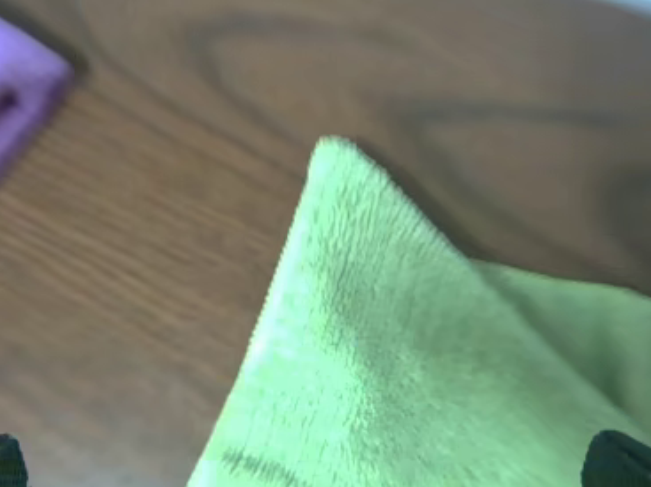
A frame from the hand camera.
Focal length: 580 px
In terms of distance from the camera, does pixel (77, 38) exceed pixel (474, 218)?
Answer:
Yep.
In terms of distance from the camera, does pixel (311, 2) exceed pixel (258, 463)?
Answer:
Yep.
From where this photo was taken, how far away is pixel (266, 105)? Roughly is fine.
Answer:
Roughly 27 cm.
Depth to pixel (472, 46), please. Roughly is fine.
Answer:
Roughly 27 cm.
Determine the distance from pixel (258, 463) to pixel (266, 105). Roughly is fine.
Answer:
Roughly 16 cm.
